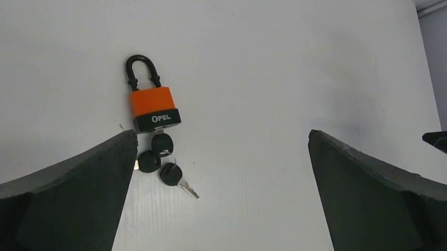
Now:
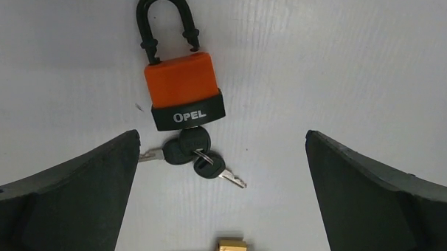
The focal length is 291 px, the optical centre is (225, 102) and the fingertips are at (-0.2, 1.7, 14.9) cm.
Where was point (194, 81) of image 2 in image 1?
[162, 98]
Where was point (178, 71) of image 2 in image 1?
[152, 92]
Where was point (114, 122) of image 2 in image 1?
[102, 138]
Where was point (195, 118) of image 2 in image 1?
[165, 119]
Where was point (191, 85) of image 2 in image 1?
[160, 100]
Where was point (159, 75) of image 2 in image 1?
[141, 94]
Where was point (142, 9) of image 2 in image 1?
[130, 62]
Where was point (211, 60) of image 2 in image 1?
[169, 89]
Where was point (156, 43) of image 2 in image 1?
[137, 81]
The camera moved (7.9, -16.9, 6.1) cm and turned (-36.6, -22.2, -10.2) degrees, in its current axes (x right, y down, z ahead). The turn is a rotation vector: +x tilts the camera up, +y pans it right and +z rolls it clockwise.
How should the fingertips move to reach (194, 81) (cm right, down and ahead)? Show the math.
In image 1: (162, 98)
Lens distortion: small
With the camera's turn undone = (162, 98) rotated by (36.6, 22.2, 10.2) degrees = (301, -125)
Disparity in y = -125 - 81 = -206 px
Pixels from centre = -125 - 102 = -227 px
Depth = (focal length * move down - pixels from centre * move ahead) / disparity = (291 * (-16.9) - (-227) * 6.1) / (-206) = (-4917.9 - (-1384.7)) / (-206) = -3533.2 / (-206) = 17.2 cm
Right of the camera = (x - centre x) * depth / focal length = (194 - 225) * 17.2 / 291 = -1.8 cm
Down from the camera = (y - centre y) * depth / focal length = (81 - 102) * 17.2 / 291 = -1.2 cm
Offset = (right, down, depth) - fingertips = (-1.8, -1.2, 17.2) - (-0.2, 1.7, 14.9) = (-1.6, -2.9, 2.3) cm
Between the fingers? no
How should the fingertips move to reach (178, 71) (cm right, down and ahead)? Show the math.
In image 1: (152, 92)
Lens distortion: small
With the camera's turn undone = (152, 92) rotated by (36.6, 22.2, 10.2) degrees = (290, -135)
Disparity in y = -135 - 71 = -206 px
Pixels from centre = -135 - 102 = -237 px
Depth = (focal length * move down - pixels from centre * move ahead) / disparity = (291 * (-16.9) - (-237) * 6.1) / (-206) = (-4917.9 - (-1445.7)) / (-206) = -3472.2 / (-206) = 16.9 cm
Right of the camera = (x - centre x) * depth / focal length = (178 - 225) * 16.9 / 291 = -2.7 cm
Down from the camera = (y - centre y) * depth / focal length = (71 - 102) * 16.9 / 291 = -1.8 cm
Offset = (right, down, depth) - fingertips = (-2.7, -1.8, 16.9) - (-0.2, 1.7, 14.9) = (-2.5, -3.5, 2.0) cm
Between the fingers? no
